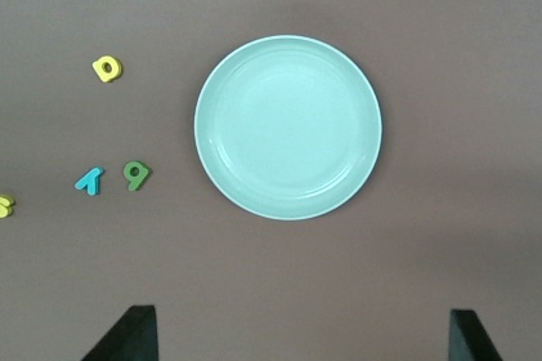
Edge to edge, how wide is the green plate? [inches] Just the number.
7.9
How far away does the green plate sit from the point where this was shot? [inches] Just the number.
21.7
